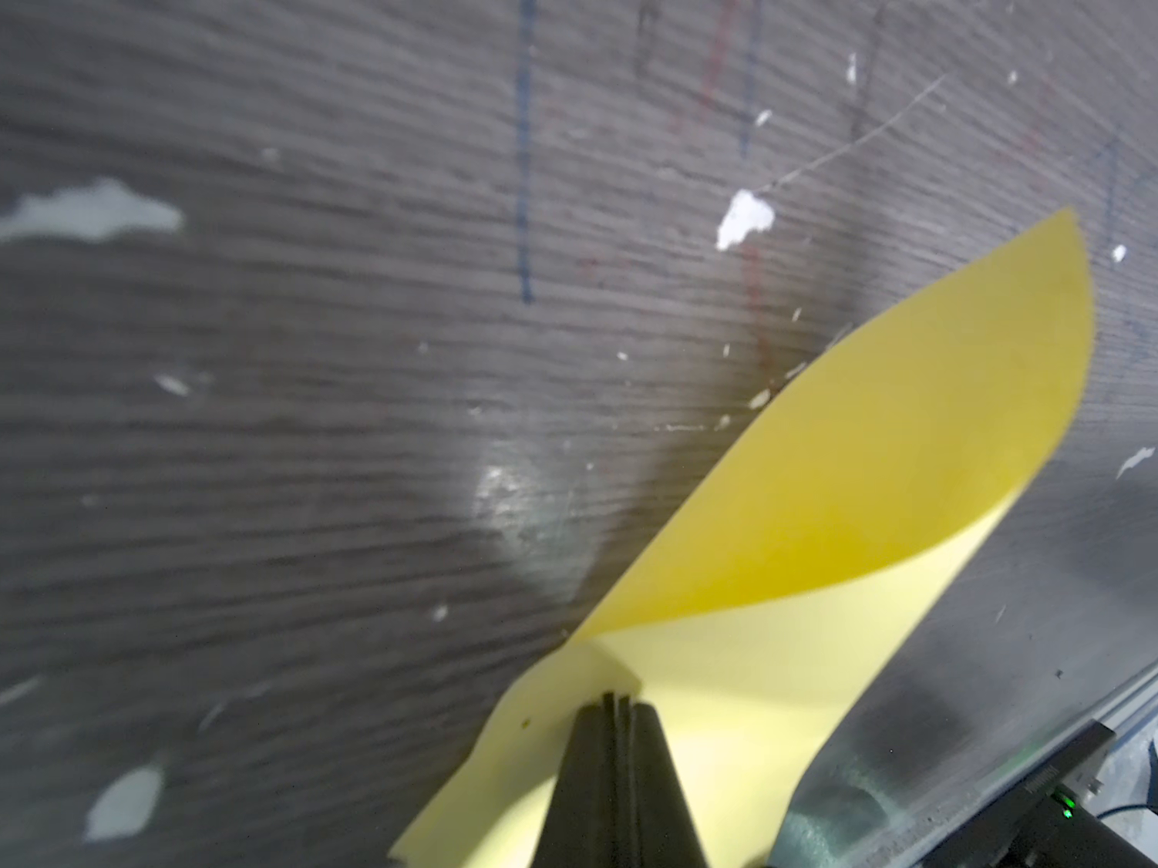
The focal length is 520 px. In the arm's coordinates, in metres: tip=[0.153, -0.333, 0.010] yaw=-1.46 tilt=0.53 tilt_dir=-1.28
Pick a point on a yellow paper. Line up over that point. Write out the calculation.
Yellow paper: pixel (758, 650)
Going straight down, the gripper lands at: (597, 743)
Gap right in the image ~ 0.034 m
Gap up in the image ~ 0.009 m
Image right, in the arm's axes = (cos(yaw), sin(yaw)) = (cos(-1.46), sin(-1.46)) = (0.111, -0.994)
Image up, in the arm's axes = (-sin(yaw), cos(yaw)) = (0.994, 0.111)
Move = gap right * image right + gap up * image up = 0.034 * (0.111, -0.994) + 0.009 * (0.994, 0.111) = (0.013, -0.033) m
Target = tip + move = (0.153, -0.333) + (0.013, -0.033) = (0.166, -0.366) m
Length of the move = sqrt(0.013**2 + (-0.033)**2) = 0.035 m
Lined up before moving (within 0.02 m)? 0.035 >= 0.02, so no
